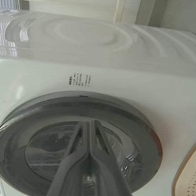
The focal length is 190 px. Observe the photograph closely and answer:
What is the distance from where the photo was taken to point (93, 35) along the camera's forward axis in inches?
24.23

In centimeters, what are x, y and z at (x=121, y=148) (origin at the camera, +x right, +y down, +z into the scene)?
(6.6, 14.3, 53.3)

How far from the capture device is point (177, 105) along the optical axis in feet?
1.527

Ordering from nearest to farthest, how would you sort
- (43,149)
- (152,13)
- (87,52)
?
(87,52) → (43,149) → (152,13)

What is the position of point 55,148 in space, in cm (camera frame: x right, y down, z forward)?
(-12.8, 15.2, 54.6)

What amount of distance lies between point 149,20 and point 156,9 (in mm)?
64

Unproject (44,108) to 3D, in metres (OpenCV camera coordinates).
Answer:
(-0.116, 0.022, 0.393)

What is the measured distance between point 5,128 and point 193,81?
43.7cm

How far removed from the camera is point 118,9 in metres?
1.187

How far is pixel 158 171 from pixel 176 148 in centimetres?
10.9

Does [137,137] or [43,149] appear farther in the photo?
[43,149]

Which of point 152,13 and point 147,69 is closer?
point 147,69

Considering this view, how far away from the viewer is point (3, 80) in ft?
1.326

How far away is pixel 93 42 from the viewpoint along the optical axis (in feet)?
1.781

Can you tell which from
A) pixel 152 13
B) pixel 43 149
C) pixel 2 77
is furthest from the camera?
pixel 152 13

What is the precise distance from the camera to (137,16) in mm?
1291

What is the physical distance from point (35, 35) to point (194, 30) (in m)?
0.661

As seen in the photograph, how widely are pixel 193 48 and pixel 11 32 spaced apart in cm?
55.6

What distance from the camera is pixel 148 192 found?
25.90 inches

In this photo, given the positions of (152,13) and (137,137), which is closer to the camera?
(137,137)

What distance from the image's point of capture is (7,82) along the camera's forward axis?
0.406 meters

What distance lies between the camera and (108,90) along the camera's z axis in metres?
0.434

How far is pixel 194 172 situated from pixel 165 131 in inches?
7.20
